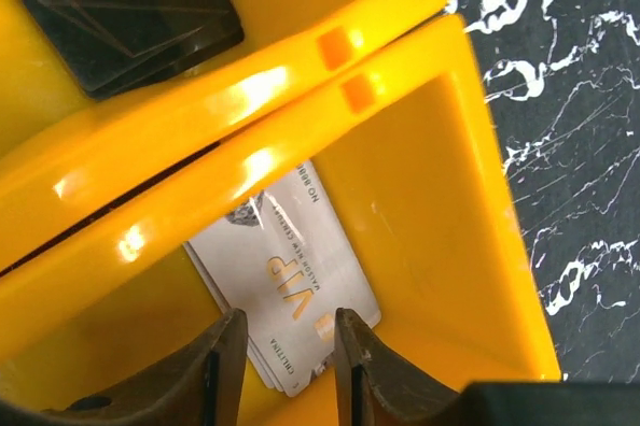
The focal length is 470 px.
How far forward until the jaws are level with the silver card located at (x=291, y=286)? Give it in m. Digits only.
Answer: 0.025
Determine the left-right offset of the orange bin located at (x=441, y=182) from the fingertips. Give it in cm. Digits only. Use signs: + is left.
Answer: -4.3
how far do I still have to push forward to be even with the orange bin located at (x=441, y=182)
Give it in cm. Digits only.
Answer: 1.4
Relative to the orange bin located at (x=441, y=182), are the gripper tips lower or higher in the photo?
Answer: lower
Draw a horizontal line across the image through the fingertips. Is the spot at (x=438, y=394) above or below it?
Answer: below
